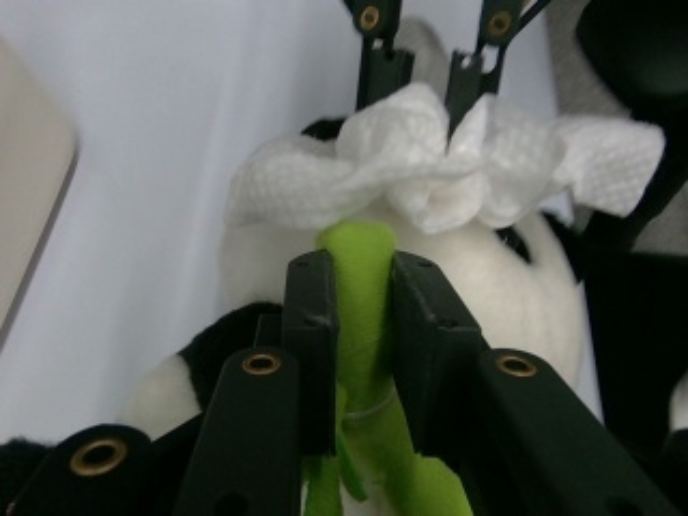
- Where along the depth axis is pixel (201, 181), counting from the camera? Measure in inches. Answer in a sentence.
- In camera coordinates, pixel (201, 181) has a depth of 10.9 inches.
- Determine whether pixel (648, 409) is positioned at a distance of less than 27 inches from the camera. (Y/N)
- Y
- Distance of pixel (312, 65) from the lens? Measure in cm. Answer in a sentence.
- The camera is separated from pixel (312, 65) by 30.7 centimeters.
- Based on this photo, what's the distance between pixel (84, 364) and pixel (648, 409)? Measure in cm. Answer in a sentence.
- In the real scene, pixel (84, 364) and pixel (648, 409) are separated by 34.5 centimeters, point to point.
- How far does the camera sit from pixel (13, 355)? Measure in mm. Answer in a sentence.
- From the viewpoint of this photo, pixel (13, 355) is 240 millimeters away.
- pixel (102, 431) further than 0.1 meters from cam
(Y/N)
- N
